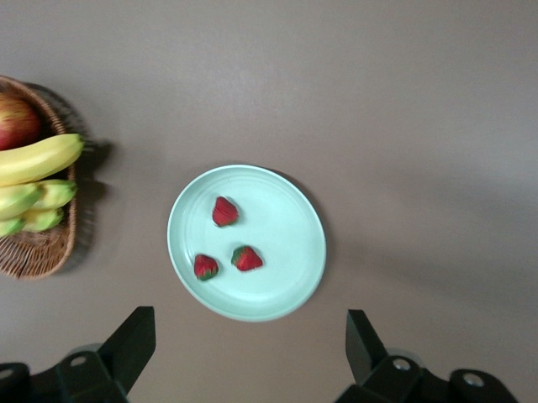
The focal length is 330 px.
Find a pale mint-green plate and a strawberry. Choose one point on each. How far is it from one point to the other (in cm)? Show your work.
Pale mint-green plate: at (279, 224), depth ≈ 40.0 cm
Strawberry: at (245, 259), depth ≈ 39.8 cm
Offset across the image ≈ 5.9 cm
Depth offset = 40.0 - 39.8 = 0.2 cm
Total distance = sqrt(offset across the image^2 + depth offset^2) = sqrt(5.9^2 + 0.2^2) = 5.9 cm
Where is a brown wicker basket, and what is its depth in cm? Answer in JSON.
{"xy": [30, 255], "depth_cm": 48.2}
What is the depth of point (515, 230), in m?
0.351
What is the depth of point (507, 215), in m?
0.349
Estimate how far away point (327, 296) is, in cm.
41.4
